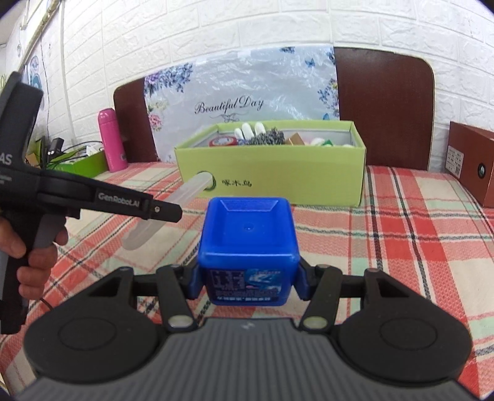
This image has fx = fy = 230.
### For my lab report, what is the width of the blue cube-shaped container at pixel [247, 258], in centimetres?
Close to 4.6 cm.

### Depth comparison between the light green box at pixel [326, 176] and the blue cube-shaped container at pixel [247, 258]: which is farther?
I think the light green box.

